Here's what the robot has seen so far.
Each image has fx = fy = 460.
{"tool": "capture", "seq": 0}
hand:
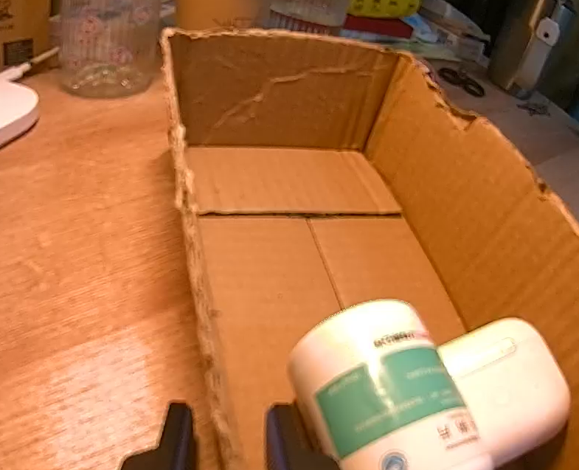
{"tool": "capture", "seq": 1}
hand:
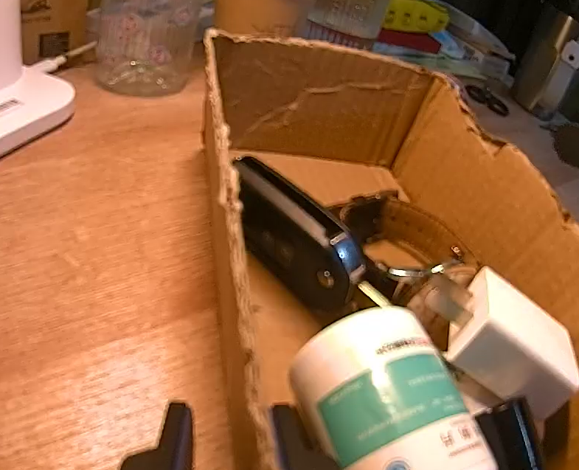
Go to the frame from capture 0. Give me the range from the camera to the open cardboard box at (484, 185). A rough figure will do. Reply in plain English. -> Close to 18 cm.
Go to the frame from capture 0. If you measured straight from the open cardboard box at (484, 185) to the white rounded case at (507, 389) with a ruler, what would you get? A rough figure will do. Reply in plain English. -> They're about 9 cm apart.
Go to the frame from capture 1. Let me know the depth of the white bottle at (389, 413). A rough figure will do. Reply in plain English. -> It's about 10 cm away.
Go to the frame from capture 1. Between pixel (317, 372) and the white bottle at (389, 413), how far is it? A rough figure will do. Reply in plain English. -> The distance is about 2 cm.
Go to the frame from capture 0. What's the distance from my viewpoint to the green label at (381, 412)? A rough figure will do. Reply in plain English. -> Estimated at 10 cm.
